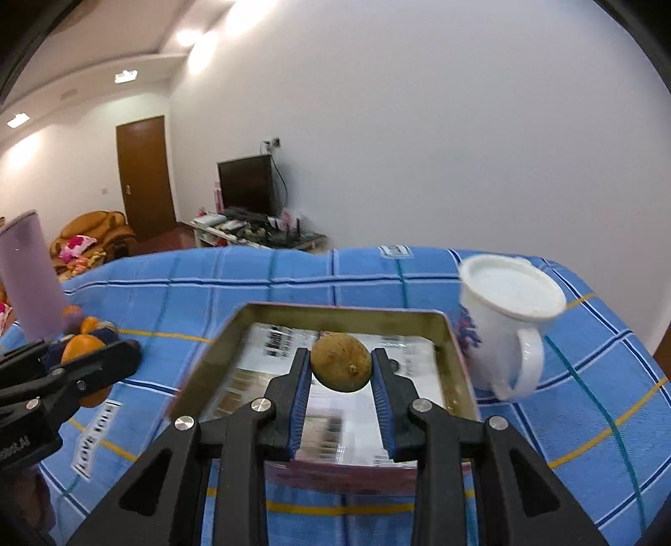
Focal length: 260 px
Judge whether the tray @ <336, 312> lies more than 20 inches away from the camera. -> No.
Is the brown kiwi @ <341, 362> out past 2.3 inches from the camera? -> Yes.
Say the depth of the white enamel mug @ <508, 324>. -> 6.0 inches.
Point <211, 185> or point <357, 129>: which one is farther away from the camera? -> Point <211, 185>.
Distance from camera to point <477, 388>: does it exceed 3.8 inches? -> Yes.
